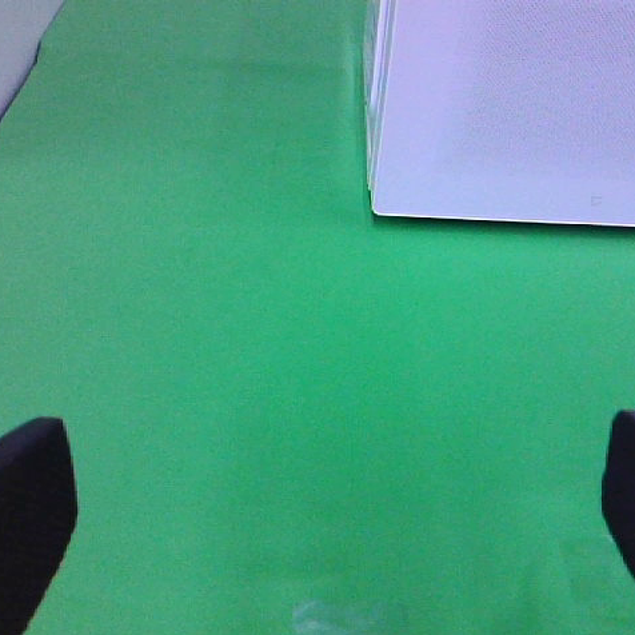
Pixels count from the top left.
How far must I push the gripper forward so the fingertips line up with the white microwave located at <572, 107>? It's 36.8 centimetres.
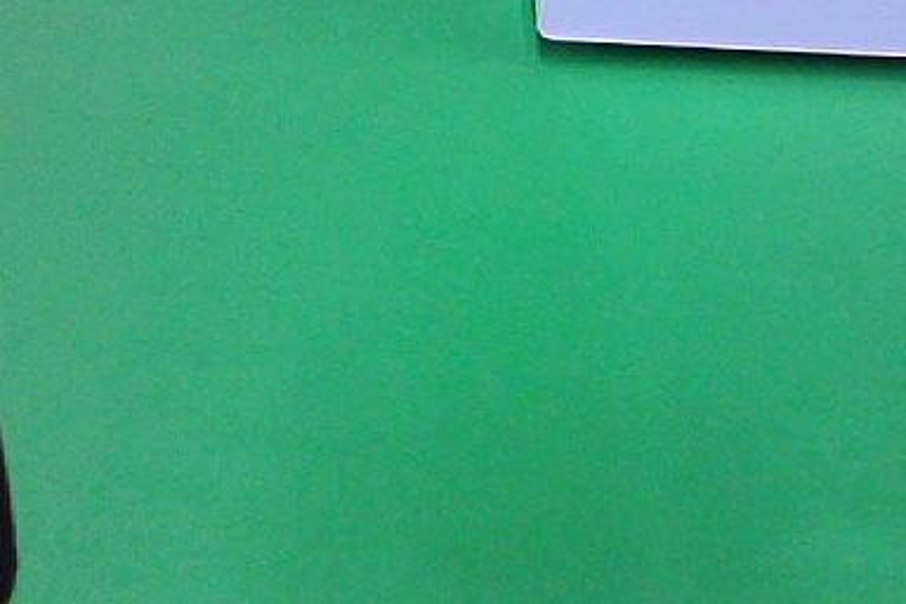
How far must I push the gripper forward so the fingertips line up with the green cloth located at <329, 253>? It's 30.6 centimetres.
